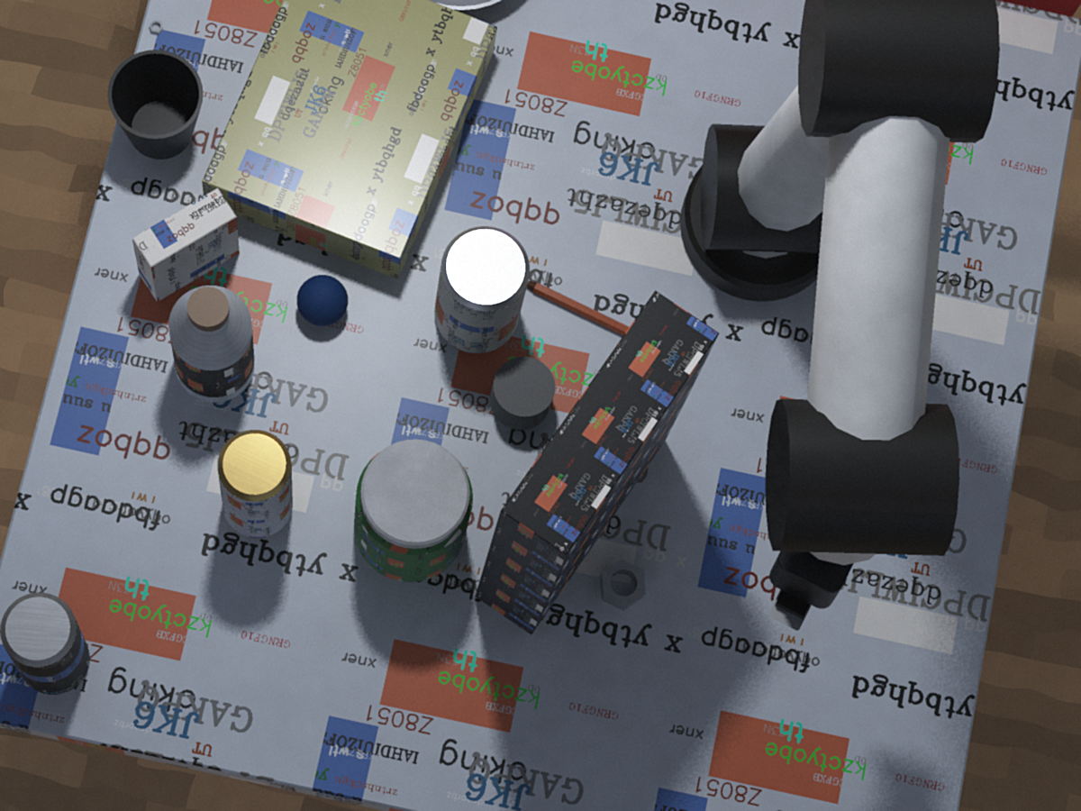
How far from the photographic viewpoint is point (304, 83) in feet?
7.104

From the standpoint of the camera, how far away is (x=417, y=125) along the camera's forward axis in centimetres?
216.4

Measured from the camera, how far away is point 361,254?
2.161 meters

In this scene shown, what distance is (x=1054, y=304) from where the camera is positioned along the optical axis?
311.2 centimetres

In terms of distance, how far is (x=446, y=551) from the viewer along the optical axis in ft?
6.717

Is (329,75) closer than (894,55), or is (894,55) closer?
(894,55)

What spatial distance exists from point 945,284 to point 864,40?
61.2 cm

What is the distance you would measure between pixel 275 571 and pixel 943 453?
0.626 metres

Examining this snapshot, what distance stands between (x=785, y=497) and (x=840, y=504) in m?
0.034

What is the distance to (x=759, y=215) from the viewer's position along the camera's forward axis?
2077 mm

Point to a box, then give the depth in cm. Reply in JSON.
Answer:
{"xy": [350, 123], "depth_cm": 216.0}

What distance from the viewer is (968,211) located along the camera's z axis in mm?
2239

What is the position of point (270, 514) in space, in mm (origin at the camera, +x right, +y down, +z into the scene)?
(-198, 80, 2051)

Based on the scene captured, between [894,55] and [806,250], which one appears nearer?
[894,55]

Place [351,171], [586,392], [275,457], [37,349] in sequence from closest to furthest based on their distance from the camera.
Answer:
[586,392], [275,457], [351,171], [37,349]

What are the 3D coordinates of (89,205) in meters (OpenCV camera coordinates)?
(-0.492, -0.218, 3.052)

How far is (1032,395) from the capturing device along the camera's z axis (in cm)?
308.2

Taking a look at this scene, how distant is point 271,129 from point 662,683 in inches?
20.47
